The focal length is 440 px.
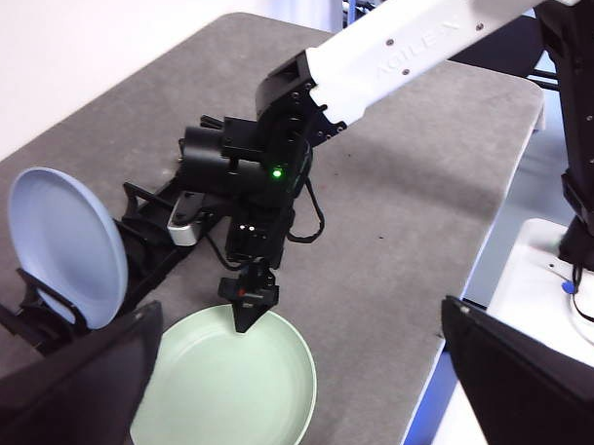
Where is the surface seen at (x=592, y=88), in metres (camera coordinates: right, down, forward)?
(0.257, -0.117, 0.383)

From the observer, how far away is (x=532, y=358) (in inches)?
3.62

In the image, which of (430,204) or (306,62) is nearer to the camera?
(306,62)

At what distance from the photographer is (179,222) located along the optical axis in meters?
0.462

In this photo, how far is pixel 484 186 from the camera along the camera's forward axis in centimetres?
68.6

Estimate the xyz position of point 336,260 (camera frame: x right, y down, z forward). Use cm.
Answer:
(5.5, 5.2, 60.8)

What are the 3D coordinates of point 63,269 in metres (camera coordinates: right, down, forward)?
(-0.288, 0.058, 0.554)

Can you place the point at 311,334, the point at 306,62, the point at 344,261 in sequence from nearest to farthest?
1. the point at 306,62
2. the point at 311,334
3. the point at 344,261

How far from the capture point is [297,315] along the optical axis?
1.826 feet

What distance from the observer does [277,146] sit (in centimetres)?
39.0

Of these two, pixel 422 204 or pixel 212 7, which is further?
pixel 212 7

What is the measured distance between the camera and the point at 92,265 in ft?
1.725

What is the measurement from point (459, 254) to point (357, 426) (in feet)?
0.888

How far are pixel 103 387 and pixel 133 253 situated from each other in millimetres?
535

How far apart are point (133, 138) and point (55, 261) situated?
0.322 metres

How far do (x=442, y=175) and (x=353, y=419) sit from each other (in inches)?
16.09

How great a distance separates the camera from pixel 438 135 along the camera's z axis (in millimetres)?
775

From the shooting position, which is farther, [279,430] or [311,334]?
[311,334]

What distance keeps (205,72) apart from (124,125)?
219mm

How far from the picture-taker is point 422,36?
338 millimetres

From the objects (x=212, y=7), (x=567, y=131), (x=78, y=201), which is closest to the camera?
(x=567, y=131)

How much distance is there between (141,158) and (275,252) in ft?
1.352

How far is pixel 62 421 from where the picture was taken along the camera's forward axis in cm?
8.6
